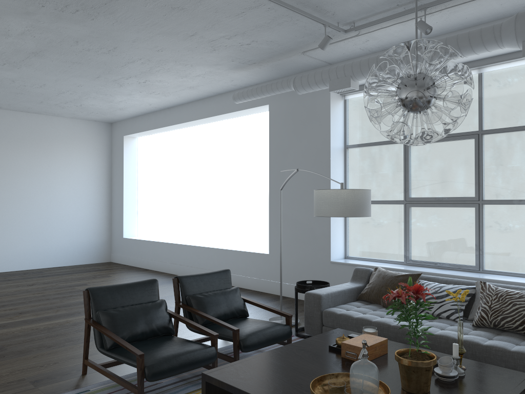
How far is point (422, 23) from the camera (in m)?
4.106
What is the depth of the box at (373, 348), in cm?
288.0
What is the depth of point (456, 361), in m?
2.526
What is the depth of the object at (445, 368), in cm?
249.5
